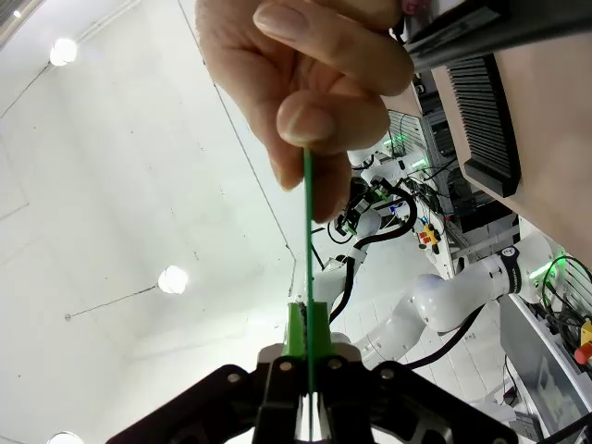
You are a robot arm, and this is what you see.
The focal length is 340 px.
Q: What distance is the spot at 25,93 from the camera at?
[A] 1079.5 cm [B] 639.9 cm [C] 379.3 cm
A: C
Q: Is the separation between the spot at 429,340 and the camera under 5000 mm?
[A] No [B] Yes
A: B
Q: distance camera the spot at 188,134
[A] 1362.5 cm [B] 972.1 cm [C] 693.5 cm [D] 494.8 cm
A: D
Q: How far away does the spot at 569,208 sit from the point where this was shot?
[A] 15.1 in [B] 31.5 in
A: A
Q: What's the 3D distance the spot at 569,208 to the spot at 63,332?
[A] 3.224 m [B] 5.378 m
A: B
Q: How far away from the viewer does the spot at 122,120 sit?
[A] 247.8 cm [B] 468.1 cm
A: B
